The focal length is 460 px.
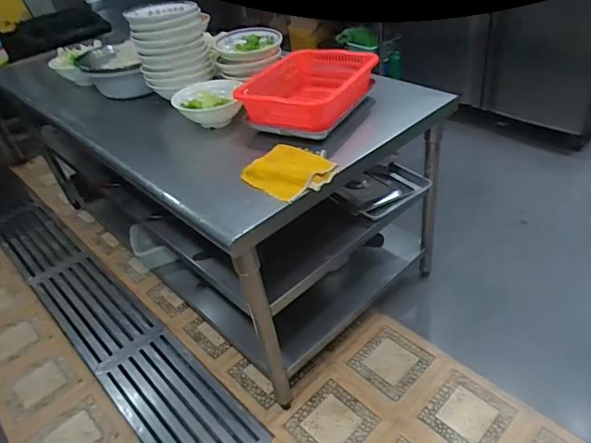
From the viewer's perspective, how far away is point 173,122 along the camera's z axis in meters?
1.600

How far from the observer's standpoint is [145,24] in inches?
60.01

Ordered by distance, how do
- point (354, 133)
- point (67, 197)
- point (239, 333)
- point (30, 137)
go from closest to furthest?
1. point (354, 133)
2. point (239, 333)
3. point (30, 137)
4. point (67, 197)

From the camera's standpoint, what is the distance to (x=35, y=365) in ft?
5.541

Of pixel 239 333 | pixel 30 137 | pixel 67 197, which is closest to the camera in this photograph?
pixel 239 333

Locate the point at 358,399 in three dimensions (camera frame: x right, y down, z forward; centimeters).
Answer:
(20.3, 56.9, 146.4)

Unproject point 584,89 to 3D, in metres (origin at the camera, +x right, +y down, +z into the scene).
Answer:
(1.493, -0.685, 2.281)

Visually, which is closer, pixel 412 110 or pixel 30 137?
pixel 412 110

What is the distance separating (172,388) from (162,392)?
33 millimetres

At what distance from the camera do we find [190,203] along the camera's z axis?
3.805ft

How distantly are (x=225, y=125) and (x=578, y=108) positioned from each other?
1.965 metres

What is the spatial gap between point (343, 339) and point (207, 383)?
0.494 meters

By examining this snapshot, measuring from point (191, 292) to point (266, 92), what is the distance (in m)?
0.815

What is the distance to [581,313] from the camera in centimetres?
196.6

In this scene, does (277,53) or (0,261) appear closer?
(277,53)

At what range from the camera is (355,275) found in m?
1.735

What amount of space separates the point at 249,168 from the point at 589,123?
2.132 metres

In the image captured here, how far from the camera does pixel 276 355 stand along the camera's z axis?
52.18 inches

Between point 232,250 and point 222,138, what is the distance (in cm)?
49.4

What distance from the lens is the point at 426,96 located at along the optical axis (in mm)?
1401

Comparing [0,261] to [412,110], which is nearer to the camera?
[412,110]

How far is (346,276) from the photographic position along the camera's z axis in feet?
5.636

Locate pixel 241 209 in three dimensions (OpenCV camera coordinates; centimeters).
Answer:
(-12.1, -2.7, 107.1)
